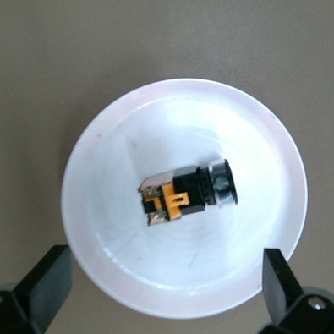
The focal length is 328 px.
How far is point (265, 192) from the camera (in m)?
0.27
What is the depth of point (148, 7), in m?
0.25
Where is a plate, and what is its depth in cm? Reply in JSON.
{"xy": [258, 153], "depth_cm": 26.1}
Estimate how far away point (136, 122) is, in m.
0.25
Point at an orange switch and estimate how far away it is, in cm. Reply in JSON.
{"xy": [187, 194], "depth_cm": 22.7}
